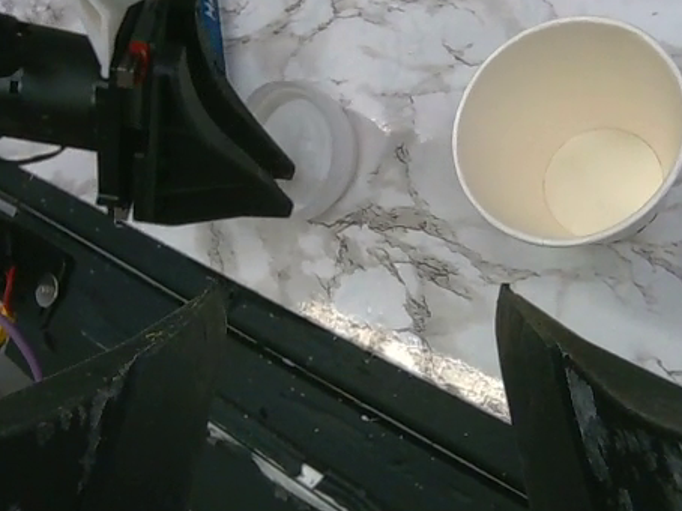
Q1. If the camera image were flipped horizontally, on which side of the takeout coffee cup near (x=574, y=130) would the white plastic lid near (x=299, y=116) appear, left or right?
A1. right

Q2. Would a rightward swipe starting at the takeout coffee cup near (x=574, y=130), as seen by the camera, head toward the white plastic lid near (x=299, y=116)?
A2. no

